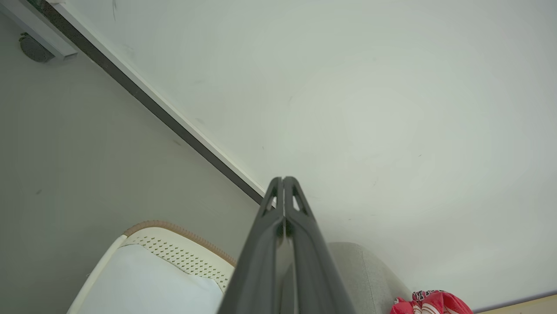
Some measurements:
> How far back from the lens is the spot at pixel (332, 77)?
about 0.574 metres
> How far apart, point to point, are the spot at pixel (68, 134) and the spot at pixel (159, 271)?
about 0.372 metres
> Q: distance between the spot at pixel (154, 66) and the spot at pixel (179, 87)?
about 0.085 metres
> Is the spot at pixel (154, 66) nearer than 1 metre to the camera or not?
yep
> How far away does the spot at pixel (126, 36) sit from the point where this was shot?
about 0.550 metres
